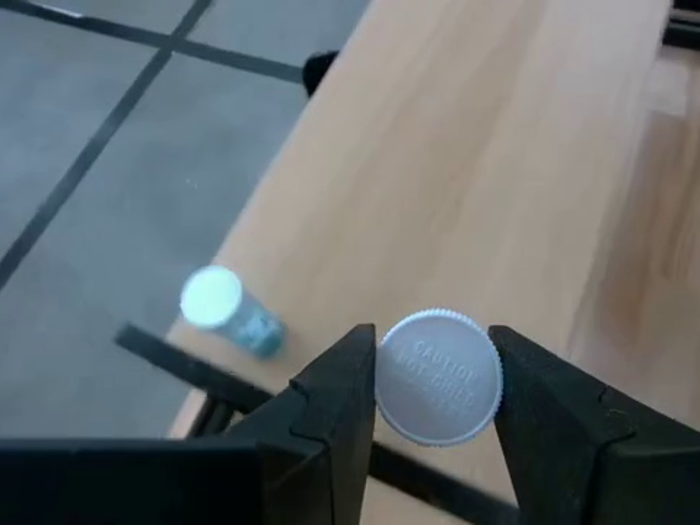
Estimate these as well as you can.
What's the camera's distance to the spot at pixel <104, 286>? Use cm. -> That's 142.7 centimeters.
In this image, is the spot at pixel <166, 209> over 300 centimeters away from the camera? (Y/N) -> N
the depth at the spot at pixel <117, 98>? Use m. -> About 1.750 meters from the camera.
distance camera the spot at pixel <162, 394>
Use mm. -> It's about 1249 millimeters away.
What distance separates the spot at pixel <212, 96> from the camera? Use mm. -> I'd say 1653 millimeters.
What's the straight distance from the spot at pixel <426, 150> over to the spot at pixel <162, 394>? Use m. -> About 1.175 meters apart.
